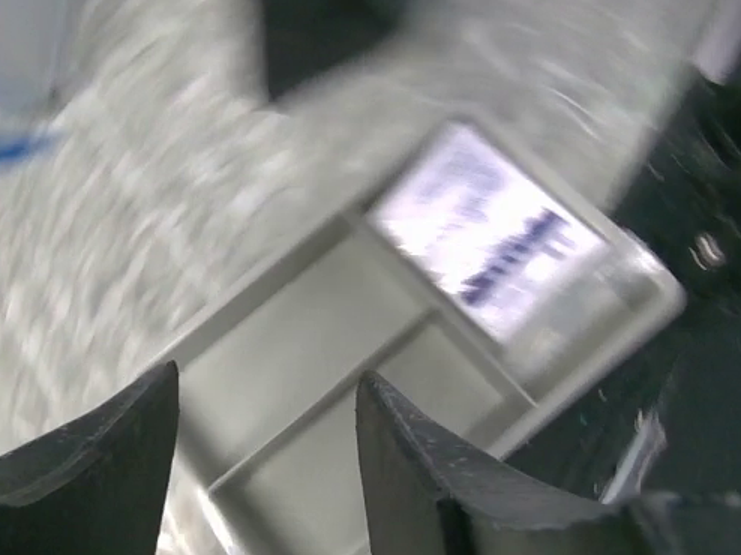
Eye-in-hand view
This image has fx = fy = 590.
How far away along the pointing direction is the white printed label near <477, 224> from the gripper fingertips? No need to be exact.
13 cm
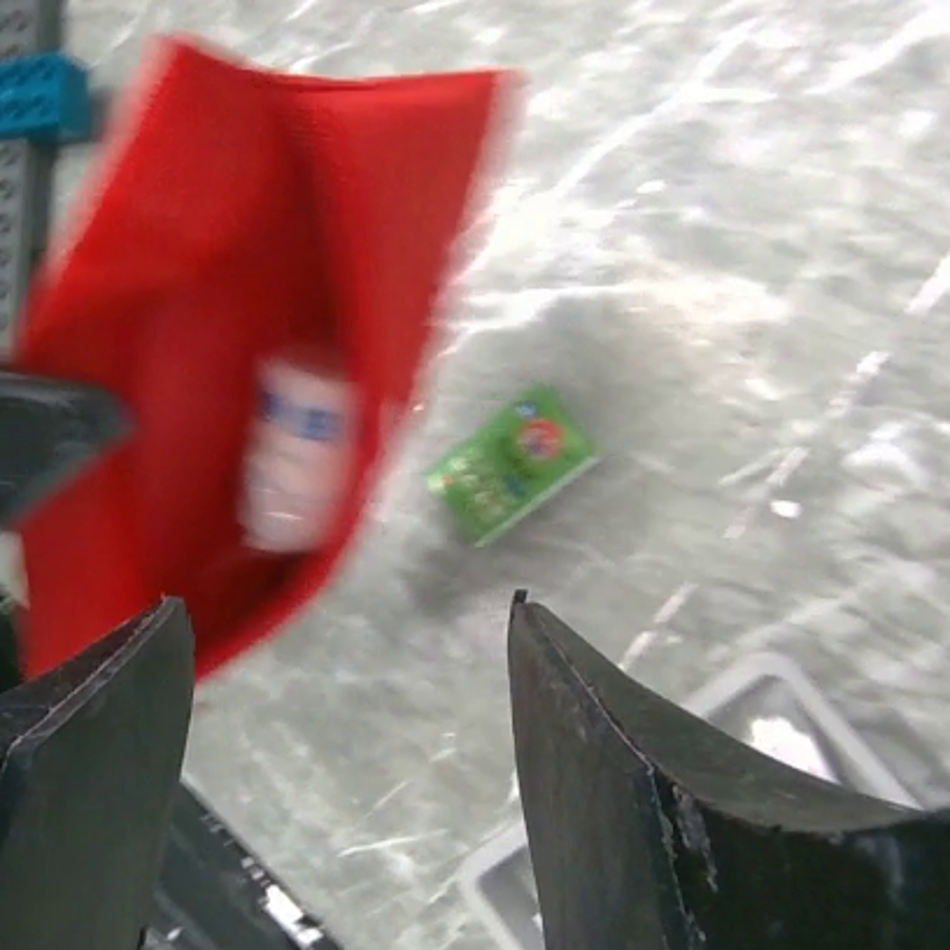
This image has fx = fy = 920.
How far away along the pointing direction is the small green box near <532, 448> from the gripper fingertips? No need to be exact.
15 cm
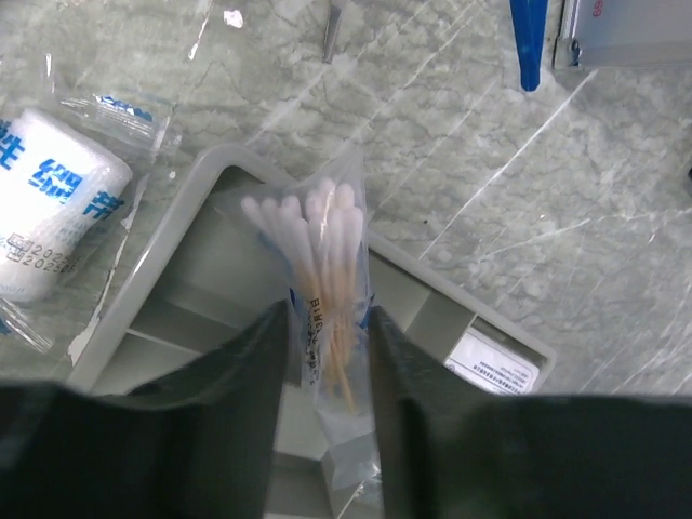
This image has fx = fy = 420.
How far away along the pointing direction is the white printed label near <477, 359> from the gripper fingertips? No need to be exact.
3 cm
